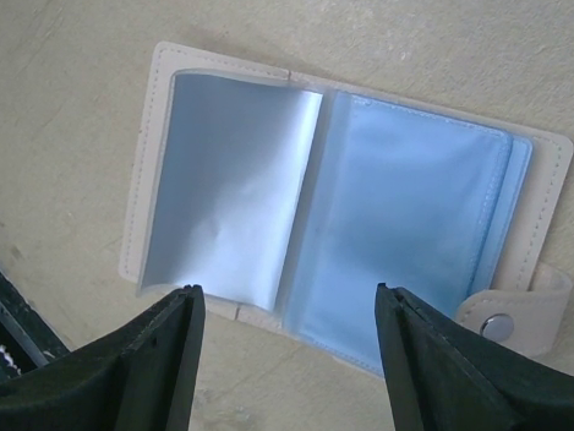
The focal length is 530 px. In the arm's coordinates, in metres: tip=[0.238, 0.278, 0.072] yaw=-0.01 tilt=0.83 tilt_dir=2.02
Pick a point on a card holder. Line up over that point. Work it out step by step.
Card holder: pixel (321, 187)
Where the gripper would land: (355, 240)
Offset right in the image ≈ -0.014 m
Offset up in the image ≈ 0.018 m
Image right, in the arm's axes = (cos(yaw), sin(yaw)) = (cos(-0.01), sin(-0.01)) = (1.000, -0.010)
Image up, in the arm's axes = (-sin(yaw), cos(yaw)) = (0.010, 1.000)
Move = offset right * image right + offset up * image up = -0.014 * (1.000, -0.010) + 0.018 * (0.010, 1.000) = (-0.014, 0.018) m
New position = tip + move = (0.238, 0.278) + (-0.014, 0.018) = (0.224, 0.296) m
Distance to move = sqrt((-0.014)^2 + 0.018^2) = 0.023 m
Lined up before moving (within 0.02 m)? 0.023 >= 0.02, so no
